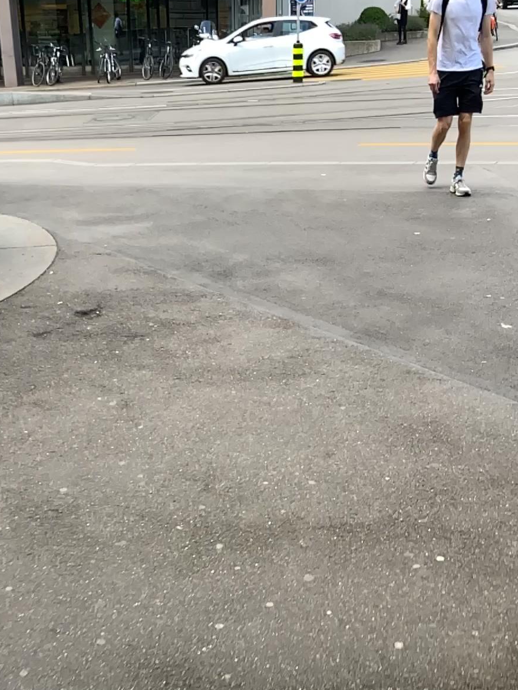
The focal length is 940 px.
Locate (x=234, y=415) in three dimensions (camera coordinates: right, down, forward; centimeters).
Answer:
(-10, 28, 375)

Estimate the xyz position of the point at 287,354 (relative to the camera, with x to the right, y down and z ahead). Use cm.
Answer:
(13, 4, 440)

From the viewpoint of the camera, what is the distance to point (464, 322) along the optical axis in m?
4.70

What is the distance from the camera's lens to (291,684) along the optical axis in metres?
2.20

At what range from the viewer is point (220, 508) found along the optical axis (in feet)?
9.95

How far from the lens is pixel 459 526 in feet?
9.50

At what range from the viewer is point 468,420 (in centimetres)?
366

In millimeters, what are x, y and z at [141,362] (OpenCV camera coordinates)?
(-545, 82, 4340)

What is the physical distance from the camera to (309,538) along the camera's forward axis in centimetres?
284

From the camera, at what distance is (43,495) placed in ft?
10.3

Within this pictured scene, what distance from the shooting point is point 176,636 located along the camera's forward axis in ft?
7.83

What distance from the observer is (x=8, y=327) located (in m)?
4.89
